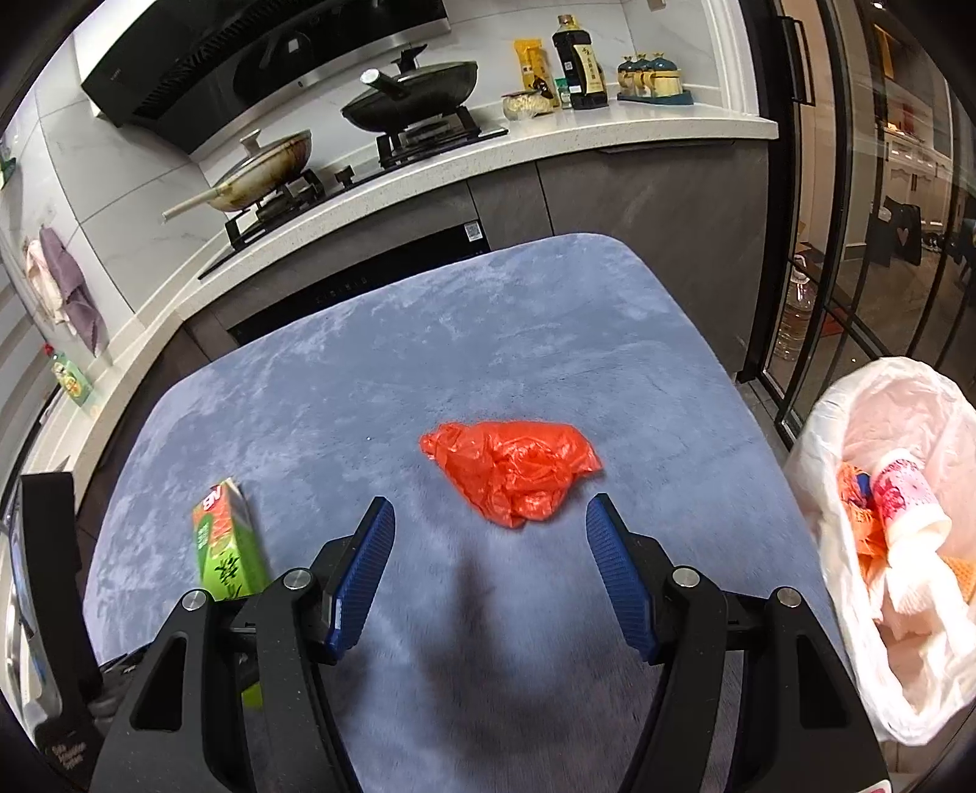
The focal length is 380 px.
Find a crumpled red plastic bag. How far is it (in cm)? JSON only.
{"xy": [516, 466], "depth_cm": 15.3}
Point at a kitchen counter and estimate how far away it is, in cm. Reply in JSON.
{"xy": [549, 143], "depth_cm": 49.1}
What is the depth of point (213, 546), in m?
0.174
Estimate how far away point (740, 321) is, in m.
0.806
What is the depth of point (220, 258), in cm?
67.2
